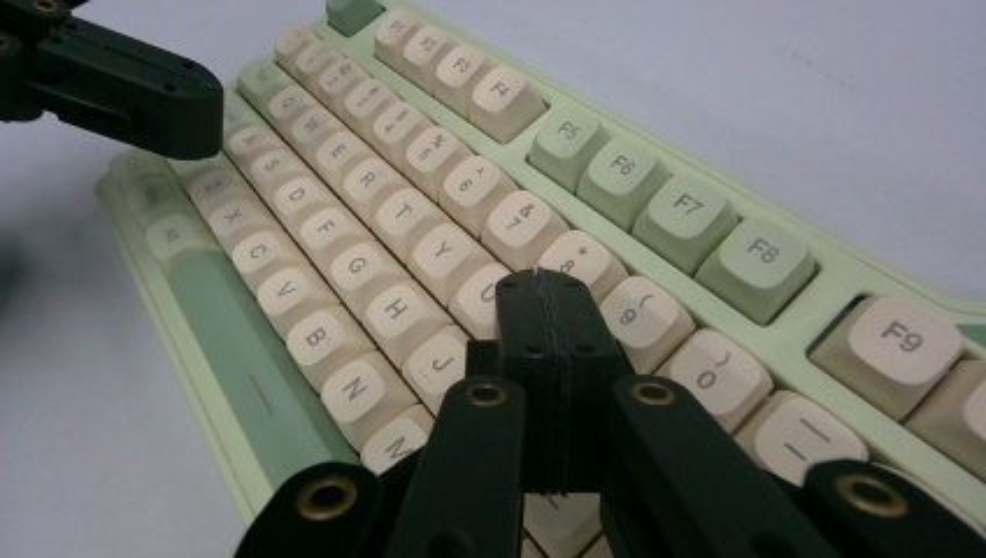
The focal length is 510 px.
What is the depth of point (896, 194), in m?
0.149
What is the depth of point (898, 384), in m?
0.089
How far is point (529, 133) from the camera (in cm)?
15.0
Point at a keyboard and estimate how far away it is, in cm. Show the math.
Location: (419, 173)
Edges: (126, 257), (881, 264)
Apparent span = sqrt((881 - 126)**2 + (264 - 257)**2) = 755 px
Actual span ~ 21.4 cm
Depth = focal length * actual span / apparent span = 510 * 21.4 / 755 = 14.5 cm
